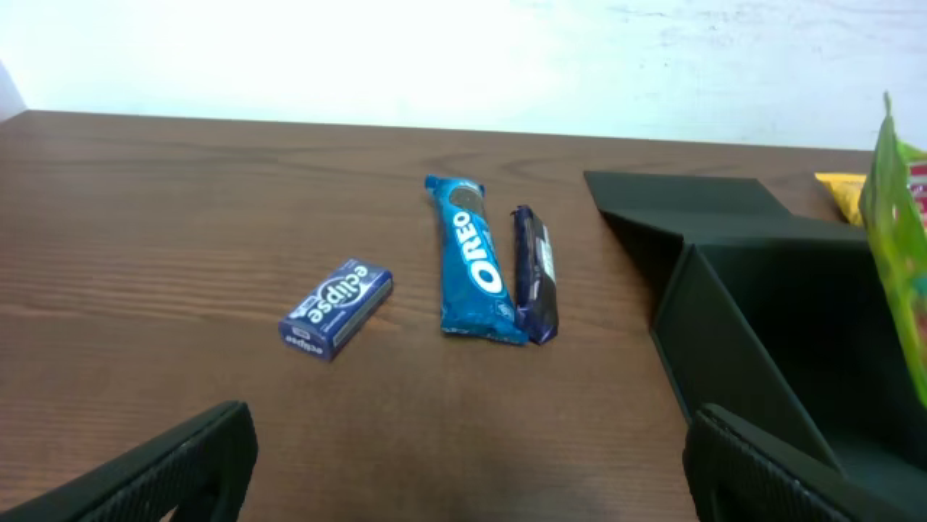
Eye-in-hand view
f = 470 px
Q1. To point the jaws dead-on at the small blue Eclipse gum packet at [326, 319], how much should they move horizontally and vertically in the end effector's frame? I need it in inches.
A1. Left: 3.5 in / down: 3.6 in.

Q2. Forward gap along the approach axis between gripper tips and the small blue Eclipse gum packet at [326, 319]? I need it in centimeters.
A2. 18.0 cm.

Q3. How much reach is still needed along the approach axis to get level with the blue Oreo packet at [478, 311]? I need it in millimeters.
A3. 185 mm.

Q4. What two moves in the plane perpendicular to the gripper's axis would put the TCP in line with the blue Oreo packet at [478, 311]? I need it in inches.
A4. Right: 0.3 in / down: 3.5 in.

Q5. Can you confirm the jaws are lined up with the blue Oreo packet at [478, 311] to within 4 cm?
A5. Nope.

